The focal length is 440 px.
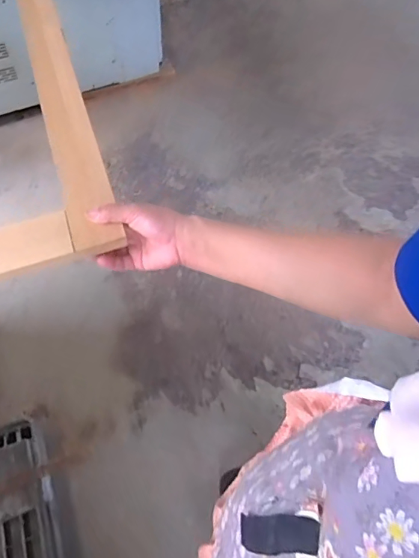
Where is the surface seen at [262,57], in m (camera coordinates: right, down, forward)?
(0.258, -1.111, 2.033)

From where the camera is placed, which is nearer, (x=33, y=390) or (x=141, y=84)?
(x=33, y=390)

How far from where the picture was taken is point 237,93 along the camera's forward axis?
6.176 ft

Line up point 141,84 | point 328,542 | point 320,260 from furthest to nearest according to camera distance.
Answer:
point 141,84 > point 320,260 > point 328,542

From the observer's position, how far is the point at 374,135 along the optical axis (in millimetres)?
1847

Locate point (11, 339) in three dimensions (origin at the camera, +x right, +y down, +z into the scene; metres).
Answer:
(-0.608, 0.164, 1.338)

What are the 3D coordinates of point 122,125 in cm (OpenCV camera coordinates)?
(-38.2, -68.2, 178.2)

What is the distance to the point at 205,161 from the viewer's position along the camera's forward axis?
1.693 m

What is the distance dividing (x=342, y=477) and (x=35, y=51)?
0.645 meters

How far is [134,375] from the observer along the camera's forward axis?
1386mm

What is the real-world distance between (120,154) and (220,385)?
104.3 centimetres

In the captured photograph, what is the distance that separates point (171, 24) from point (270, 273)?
2.007 metres

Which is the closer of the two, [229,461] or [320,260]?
[320,260]

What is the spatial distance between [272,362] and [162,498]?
469 millimetres

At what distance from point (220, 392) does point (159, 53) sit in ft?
4.515

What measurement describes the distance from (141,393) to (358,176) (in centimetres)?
113.4

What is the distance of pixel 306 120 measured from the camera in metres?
1.842

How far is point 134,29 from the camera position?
63.23 inches

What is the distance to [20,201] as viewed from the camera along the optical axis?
1.602m

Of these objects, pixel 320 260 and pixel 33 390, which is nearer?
pixel 320 260

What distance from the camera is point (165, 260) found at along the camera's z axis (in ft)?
1.625

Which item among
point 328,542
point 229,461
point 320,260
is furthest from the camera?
point 229,461

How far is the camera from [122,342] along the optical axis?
140.2 centimetres
